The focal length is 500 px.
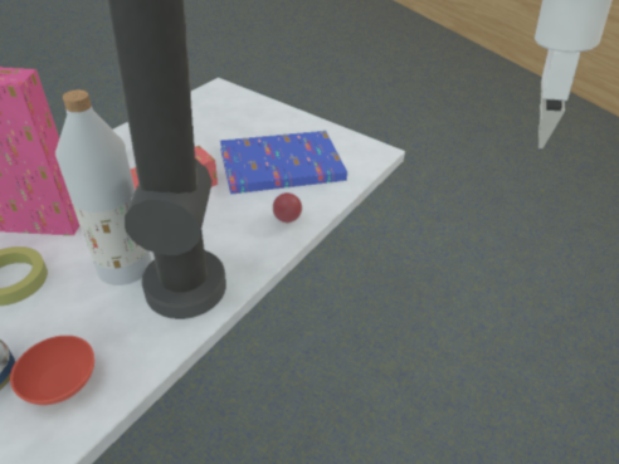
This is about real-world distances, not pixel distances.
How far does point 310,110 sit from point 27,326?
7.146 feet

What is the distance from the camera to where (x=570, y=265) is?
192.1 centimetres

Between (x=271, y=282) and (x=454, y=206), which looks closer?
(x=271, y=282)

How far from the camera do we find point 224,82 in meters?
1.355

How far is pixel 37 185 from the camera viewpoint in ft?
2.675

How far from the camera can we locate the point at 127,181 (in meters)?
0.714

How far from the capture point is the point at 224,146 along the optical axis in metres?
1.082

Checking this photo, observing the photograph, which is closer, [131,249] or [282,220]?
[131,249]

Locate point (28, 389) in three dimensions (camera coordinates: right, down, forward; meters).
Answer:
(-0.367, 0.205, 0.660)

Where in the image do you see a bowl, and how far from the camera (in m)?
(53, 370), 0.690 m

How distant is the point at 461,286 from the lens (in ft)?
5.965

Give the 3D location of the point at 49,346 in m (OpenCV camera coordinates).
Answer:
(-0.357, 0.157, 0.695)

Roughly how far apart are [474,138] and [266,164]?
6.049 feet

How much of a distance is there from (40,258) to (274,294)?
1000 millimetres

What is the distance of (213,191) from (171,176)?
0.383m

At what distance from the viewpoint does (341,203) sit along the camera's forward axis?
99.4 cm

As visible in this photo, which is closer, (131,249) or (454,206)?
(131,249)

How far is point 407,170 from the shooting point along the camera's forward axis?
2344mm

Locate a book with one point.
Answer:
[281,161]

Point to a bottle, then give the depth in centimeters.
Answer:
[100,190], 68.5 centimeters
